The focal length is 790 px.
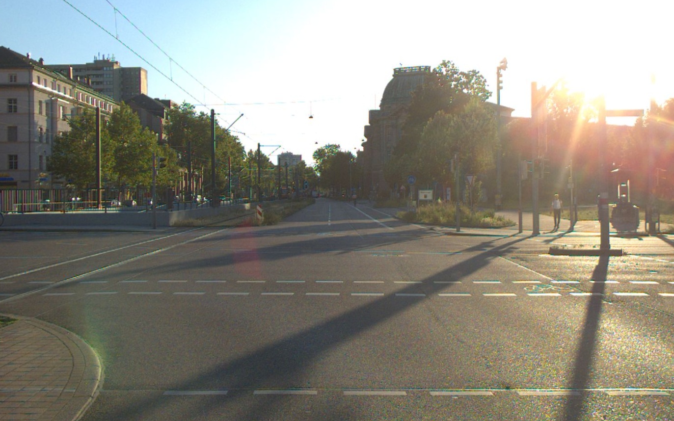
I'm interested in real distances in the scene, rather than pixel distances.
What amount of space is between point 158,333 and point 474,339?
11.4 feet

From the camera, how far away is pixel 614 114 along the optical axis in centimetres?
2134

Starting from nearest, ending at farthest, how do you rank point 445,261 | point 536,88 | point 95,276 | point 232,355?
point 232,355 → point 95,276 → point 445,261 → point 536,88

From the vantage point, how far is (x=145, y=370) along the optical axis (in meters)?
7.00

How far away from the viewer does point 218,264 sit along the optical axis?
696 inches

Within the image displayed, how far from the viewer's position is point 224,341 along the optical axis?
8.42 metres

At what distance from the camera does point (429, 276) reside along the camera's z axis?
15153mm

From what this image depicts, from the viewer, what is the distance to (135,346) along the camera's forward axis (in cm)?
825

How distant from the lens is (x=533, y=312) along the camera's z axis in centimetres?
1049

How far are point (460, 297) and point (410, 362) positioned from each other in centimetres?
485

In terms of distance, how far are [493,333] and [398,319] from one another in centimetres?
144

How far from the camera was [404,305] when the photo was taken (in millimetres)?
11198

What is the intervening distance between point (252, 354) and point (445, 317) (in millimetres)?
3352

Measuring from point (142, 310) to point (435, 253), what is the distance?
1170 centimetres

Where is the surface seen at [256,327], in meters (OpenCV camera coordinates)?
(-0.94, 1.30, 9.33)

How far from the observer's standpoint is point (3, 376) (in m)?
6.75

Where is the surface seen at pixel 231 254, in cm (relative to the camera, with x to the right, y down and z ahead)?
(-274, 108, 2083)

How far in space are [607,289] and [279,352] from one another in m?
7.15

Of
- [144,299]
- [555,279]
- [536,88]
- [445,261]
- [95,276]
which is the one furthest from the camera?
[536,88]

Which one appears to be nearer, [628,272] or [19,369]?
[19,369]

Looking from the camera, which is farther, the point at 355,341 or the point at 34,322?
the point at 34,322

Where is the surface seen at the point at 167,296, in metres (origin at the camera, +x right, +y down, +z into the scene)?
(-2.59, 1.26, 12.27)

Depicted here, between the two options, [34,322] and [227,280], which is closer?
[34,322]
